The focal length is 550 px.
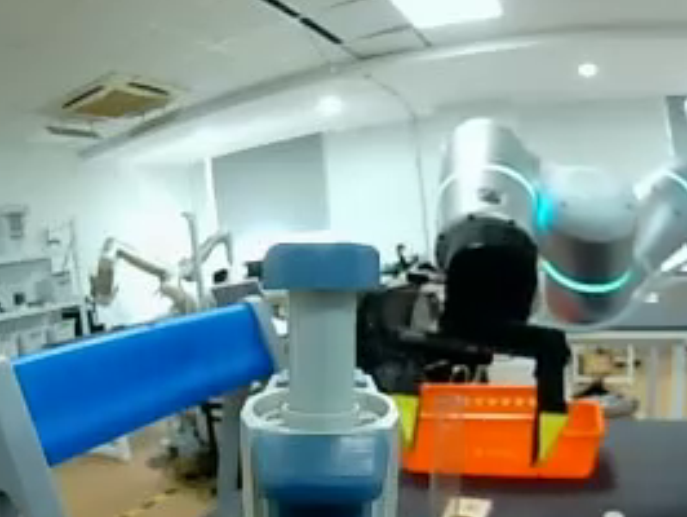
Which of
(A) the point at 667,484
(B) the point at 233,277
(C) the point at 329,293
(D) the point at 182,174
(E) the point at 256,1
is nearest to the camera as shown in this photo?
(C) the point at 329,293

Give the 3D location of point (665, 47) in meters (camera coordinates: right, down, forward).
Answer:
(2.420, -1.732, 3.473)

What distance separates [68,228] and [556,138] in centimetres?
482.1

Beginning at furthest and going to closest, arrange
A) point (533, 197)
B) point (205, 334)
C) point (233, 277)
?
point (233, 277) → point (533, 197) → point (205, 334)

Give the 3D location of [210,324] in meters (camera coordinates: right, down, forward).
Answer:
(-0.110, 0.053, 0.445)

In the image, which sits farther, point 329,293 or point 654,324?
point 654,324

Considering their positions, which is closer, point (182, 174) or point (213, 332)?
point (213, 332)

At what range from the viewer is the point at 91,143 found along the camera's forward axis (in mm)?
5183

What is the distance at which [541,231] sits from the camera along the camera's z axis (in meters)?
0.530

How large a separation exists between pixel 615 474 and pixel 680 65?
14.832 feet

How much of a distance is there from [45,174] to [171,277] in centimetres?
293.9

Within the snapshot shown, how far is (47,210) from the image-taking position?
4.868m

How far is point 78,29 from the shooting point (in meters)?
2.792

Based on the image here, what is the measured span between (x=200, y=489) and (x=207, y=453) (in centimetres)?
47.9

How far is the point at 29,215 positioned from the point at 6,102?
146.6 centimetres

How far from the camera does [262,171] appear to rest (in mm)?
6460

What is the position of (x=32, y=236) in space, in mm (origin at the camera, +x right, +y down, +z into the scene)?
(-2941, -329, 4663)

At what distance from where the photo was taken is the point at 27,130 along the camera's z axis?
14.130 ft

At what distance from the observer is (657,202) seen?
60.2cm

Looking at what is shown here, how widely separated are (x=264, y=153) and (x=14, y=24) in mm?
4045

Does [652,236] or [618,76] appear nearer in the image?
[652,236]

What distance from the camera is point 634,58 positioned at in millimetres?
3797

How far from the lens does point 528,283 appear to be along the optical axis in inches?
15.07
